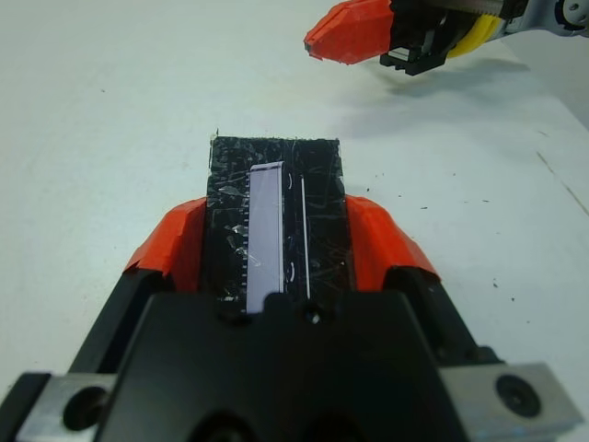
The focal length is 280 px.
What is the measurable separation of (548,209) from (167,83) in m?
0.25

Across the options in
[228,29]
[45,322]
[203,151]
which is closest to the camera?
[45,322]

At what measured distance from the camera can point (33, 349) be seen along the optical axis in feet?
0.34

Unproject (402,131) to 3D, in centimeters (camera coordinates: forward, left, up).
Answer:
(18.0, -8.1, 6.6)

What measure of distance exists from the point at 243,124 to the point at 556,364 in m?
0.19

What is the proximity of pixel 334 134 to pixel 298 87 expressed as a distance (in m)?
0.06

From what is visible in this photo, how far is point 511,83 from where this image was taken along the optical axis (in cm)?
22.5

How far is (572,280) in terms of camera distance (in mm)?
125

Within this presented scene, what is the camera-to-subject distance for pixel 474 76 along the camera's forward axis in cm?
22.8

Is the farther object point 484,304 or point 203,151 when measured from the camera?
point 203,151

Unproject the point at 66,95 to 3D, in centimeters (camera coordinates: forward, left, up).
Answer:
(19.0, 14.7, 9.5)

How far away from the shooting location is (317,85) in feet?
0.67

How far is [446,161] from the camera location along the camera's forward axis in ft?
0.55

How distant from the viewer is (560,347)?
0.353 ft

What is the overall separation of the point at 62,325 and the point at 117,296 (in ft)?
0.20

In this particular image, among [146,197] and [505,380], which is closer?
[505,380]

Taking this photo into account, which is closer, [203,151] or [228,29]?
[203,151]

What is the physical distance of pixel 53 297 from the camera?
0.372 ft

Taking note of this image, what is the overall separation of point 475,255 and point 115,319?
0.15 meters

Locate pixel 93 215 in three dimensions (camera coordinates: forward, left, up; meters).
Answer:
(0.136, 0.091, 0.009)

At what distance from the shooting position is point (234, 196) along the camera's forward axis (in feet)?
0.37

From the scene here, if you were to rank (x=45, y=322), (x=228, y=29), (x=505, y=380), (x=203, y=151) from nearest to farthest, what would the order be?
(x=505, y=380), (x=45, y=322), (x=203, y=151), (x=228, y=29)
